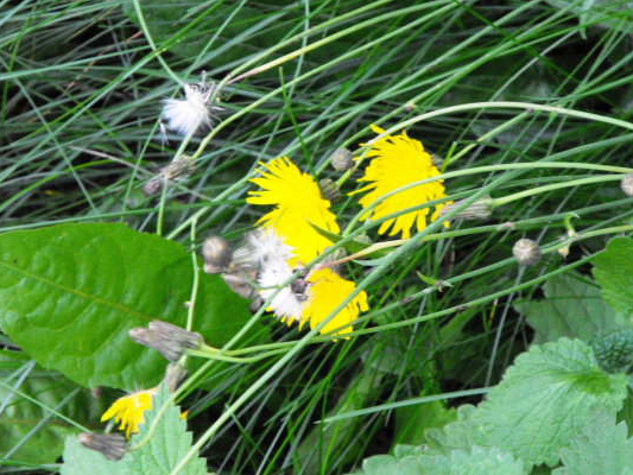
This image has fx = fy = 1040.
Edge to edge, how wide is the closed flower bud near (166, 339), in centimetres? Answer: The closed flower bud near (166, 339): about 0.8 centimetres.
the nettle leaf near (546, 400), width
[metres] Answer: It's about 0.028 metres across.
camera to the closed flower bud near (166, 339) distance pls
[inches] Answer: It's about 9.8 inches away.
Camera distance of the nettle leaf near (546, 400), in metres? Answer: 0.290 metres.
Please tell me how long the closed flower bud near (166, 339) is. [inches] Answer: Roughly 0.7 inches at its longest.
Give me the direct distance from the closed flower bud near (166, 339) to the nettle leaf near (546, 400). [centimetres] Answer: About 11.0 centimetres.
